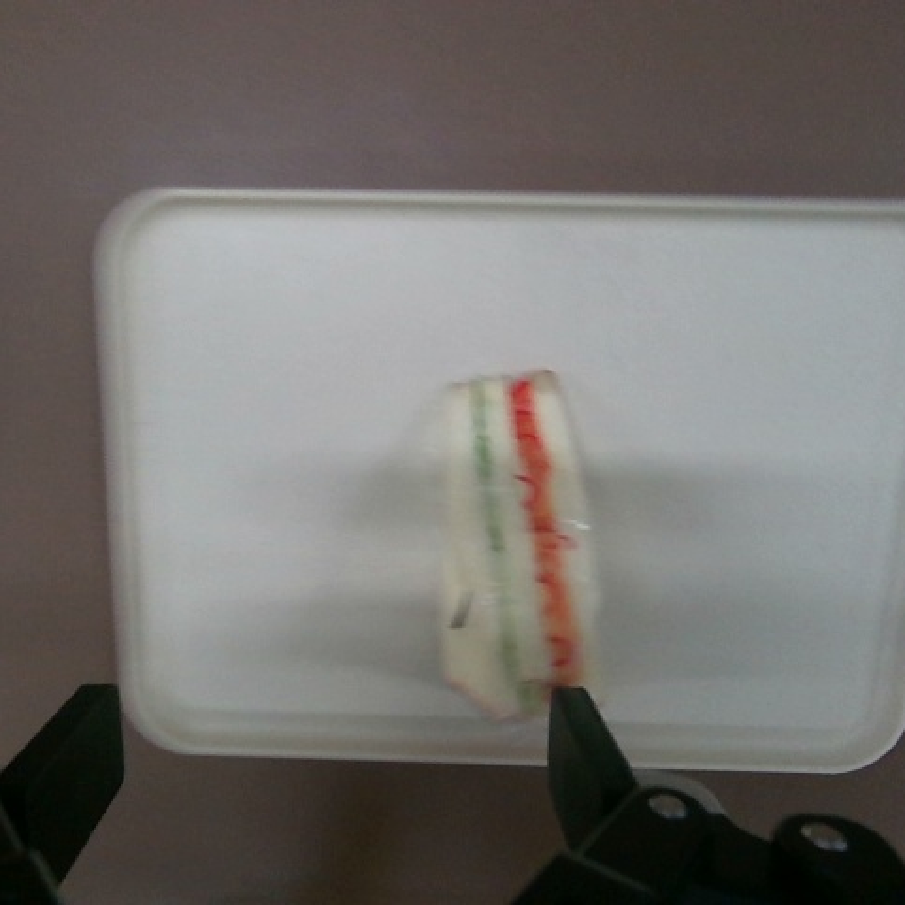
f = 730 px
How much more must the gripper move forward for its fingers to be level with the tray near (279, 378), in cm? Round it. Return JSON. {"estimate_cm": 18}
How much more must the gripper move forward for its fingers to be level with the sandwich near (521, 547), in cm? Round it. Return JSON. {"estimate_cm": 15}
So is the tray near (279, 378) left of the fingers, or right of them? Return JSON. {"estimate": "left"}
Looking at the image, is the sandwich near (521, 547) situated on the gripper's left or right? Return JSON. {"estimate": "right"}
